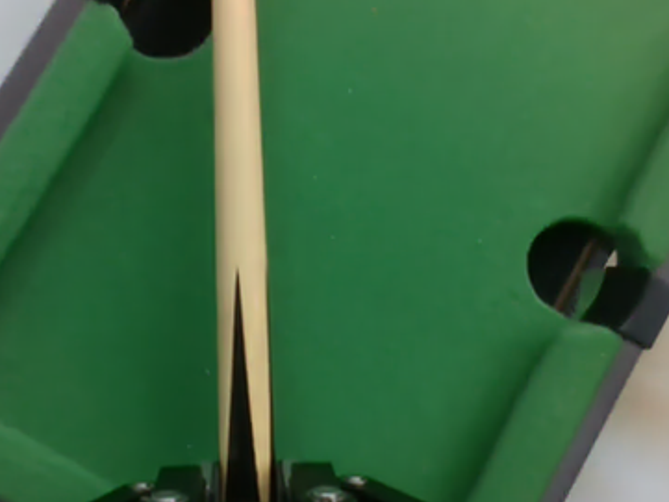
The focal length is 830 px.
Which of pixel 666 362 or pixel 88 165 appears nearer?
pixel 88 165

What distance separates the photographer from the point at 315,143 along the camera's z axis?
0.963 ft

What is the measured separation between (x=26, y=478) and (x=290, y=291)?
0.343 ft

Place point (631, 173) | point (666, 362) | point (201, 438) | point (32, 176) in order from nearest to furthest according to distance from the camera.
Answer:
point (32, 176), point (201, 438), point (631, 173), point (666, 362)

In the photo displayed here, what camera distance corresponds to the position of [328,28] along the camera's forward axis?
0.969ft

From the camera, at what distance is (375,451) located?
294mm

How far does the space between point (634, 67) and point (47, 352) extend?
234 mm

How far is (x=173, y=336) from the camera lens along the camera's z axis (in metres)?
0.280

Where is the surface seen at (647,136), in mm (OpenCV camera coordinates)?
(113, -42, 316)

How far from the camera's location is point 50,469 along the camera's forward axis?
258 mm

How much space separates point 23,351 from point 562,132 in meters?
0.205

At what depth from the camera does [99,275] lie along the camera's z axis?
275 mm

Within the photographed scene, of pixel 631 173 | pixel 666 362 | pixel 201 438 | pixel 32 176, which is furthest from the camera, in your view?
pixel 666 362

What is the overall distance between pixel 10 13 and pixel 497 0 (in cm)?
18.8

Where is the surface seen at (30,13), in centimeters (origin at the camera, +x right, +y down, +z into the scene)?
(-12.1, -9.5, 32.5)

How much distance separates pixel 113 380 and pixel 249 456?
122 millimetres

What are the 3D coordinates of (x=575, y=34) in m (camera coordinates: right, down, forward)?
(0.088, -0.079, 0.316)

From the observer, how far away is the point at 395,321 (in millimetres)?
298

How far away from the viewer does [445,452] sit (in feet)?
0.981

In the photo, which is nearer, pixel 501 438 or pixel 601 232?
pixel 501 438

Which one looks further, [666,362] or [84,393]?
[666,362]

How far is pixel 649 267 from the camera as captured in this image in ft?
0.989
